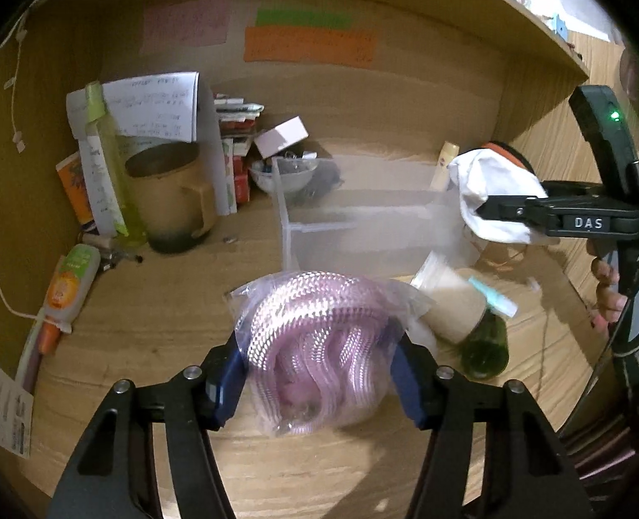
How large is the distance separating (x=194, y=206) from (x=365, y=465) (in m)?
0.282

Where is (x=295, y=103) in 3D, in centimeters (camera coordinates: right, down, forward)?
(-3.9, -25.4, 36.2)

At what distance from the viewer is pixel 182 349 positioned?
0.615 feet

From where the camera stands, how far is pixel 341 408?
105 mm

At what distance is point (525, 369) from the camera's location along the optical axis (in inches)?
7.41

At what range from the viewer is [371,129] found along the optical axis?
0.419m

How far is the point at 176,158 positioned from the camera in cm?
21.5

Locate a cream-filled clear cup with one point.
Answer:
[453,309]

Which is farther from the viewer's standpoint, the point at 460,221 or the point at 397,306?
the point at 460,221

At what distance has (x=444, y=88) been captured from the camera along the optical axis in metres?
0.378

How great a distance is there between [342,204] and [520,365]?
32.5cm

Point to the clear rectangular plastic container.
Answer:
[361, 221]

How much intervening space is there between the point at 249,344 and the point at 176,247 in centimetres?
22.2

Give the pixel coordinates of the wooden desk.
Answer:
(152, 321)

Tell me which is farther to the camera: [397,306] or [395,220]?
[395,220]

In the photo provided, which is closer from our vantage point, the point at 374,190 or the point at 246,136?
the point at 246,136

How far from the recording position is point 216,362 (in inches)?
3.31

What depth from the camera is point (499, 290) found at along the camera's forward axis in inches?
10.75

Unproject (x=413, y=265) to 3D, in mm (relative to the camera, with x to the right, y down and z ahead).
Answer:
(108, 7, 282)

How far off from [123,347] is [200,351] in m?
0.082

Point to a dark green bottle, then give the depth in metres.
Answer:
(484, 350), 0.166 metres
